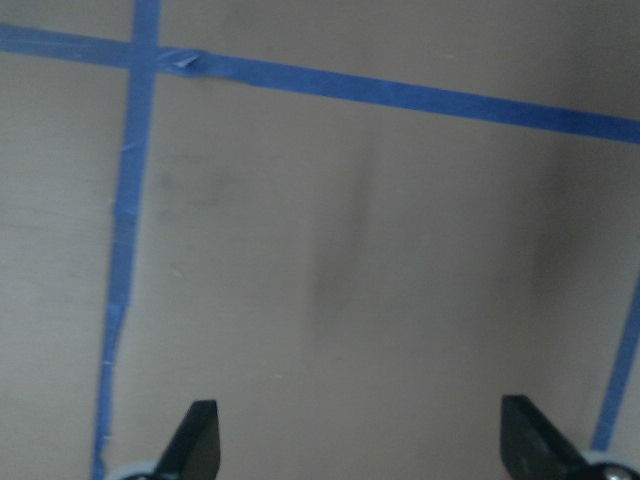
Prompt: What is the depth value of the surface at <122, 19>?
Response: About 181 millimetres

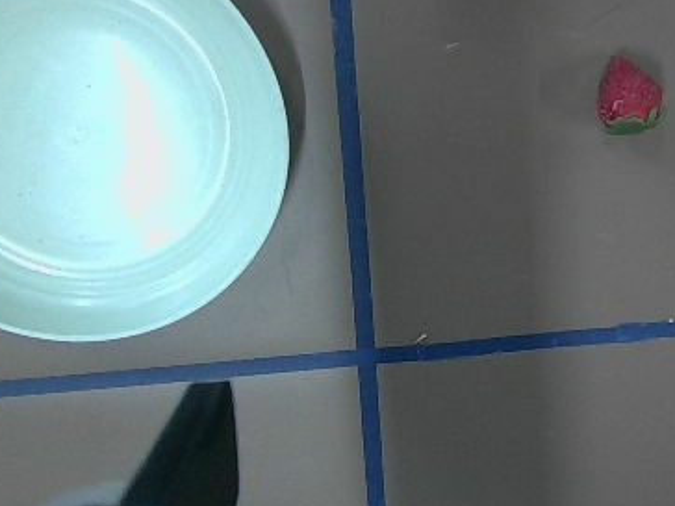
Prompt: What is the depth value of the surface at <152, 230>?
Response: About 438 millimetres

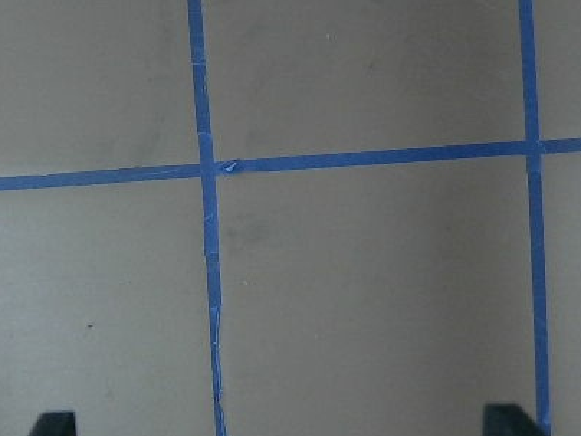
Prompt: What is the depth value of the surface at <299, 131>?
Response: About 486 millimetres

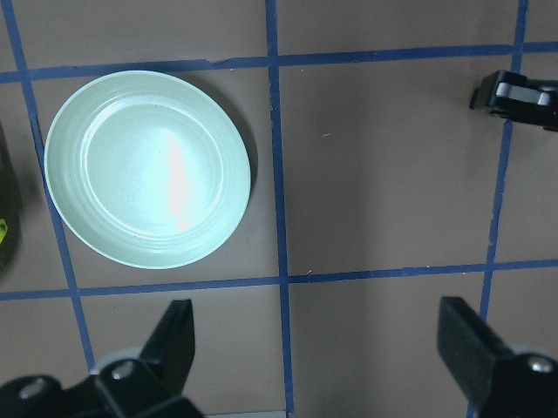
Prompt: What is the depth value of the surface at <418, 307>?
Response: About 490 millimetres

